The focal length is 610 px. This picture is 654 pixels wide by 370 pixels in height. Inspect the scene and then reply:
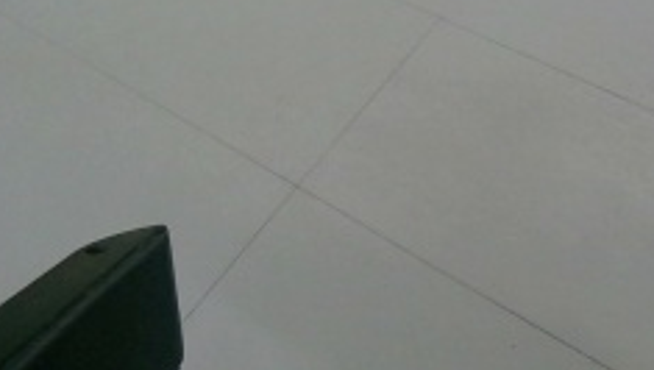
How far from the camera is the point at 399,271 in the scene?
194 millimetres

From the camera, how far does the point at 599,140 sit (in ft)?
0.669

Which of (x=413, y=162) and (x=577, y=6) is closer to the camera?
(x=413, y=162)

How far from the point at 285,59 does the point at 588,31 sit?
120 mm

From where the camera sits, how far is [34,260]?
0.220 meters

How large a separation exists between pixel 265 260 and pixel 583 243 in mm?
104

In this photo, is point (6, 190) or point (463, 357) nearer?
point (463, 357)

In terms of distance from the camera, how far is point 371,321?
0.187 meters

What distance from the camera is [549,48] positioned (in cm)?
22.8

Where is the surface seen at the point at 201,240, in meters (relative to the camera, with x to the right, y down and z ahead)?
(-0.041, 0.019, 0.212)

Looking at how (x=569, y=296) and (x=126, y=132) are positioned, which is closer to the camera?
(x=569, y=296)

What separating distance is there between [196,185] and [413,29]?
4.11 inches

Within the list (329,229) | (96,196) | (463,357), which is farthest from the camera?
(96,196)

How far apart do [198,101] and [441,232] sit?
109 mm

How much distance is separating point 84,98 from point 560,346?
0.657 feet

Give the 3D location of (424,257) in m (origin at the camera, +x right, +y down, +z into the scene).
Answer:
(0.032, 0.024, 0.194)

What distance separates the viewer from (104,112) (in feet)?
0.817

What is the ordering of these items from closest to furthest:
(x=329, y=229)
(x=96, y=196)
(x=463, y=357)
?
(x=463, y=357) → (x=329, y=229) → (x=96, y=196)

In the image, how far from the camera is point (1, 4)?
0.291 meters

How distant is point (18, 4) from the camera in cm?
28.9

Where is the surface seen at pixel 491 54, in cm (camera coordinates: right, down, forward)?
(6.4, -5.1, 23.2)

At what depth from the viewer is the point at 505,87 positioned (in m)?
0.223

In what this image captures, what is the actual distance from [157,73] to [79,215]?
6.5cm
